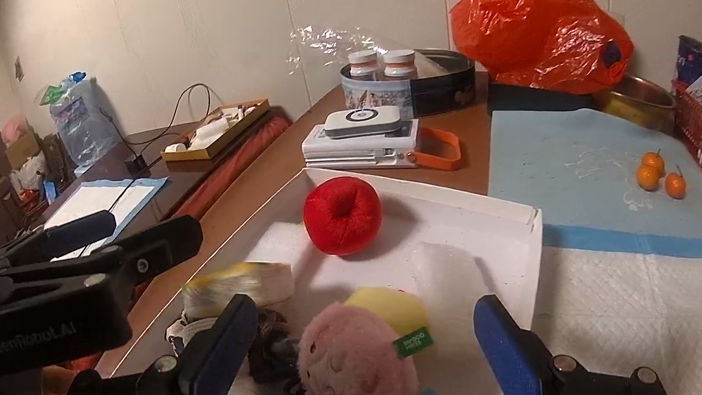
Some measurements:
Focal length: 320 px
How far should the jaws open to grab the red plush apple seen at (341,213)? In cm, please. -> 6.7 cm
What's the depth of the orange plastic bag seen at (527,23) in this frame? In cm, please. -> 37.5 cm
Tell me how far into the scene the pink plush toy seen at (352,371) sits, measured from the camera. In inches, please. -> 5.4 in
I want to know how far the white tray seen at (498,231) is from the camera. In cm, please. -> 27.1 cm
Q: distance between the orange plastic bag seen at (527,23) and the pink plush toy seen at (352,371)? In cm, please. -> 49.8 cm
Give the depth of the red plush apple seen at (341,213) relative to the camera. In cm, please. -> 26.6 cm
